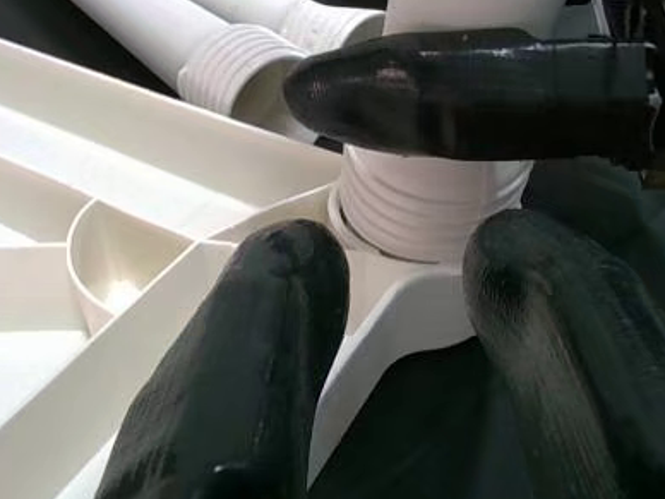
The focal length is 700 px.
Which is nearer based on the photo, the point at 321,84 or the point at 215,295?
the point at 215,295

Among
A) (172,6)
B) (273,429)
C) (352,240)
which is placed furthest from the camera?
(172,6)

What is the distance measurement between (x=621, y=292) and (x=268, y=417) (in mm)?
37

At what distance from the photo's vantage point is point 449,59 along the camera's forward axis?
0.408 ft

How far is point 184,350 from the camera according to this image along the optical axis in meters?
0.069

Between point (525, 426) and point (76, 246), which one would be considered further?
point (76, 246)

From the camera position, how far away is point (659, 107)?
122mm

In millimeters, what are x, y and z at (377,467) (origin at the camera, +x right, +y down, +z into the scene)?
(11, 50, 164)

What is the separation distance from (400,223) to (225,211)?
0.063 metres

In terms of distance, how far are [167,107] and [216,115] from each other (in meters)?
0.019

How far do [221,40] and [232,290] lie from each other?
7.19 inches

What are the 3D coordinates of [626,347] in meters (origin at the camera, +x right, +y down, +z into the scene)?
(0.027, 0.009, 0.064)

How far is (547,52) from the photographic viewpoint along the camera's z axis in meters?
0.123

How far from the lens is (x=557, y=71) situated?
0.122 m

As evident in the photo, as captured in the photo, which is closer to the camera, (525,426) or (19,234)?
(525,426)

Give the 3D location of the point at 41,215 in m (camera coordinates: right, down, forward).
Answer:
(-0.086, -0.010, 0.208)

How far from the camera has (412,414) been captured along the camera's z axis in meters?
0.173

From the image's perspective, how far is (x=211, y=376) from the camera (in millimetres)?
65

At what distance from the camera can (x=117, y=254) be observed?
0.631 feet

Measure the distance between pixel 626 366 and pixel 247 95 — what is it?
7.25 inches

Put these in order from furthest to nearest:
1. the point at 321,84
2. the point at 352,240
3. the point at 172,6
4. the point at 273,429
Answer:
the point at 172,6 > the point at 352,240 > the point at 321,84 > the point at 273,429

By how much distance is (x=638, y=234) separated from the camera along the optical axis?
224mm

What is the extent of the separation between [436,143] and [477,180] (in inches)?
1.26
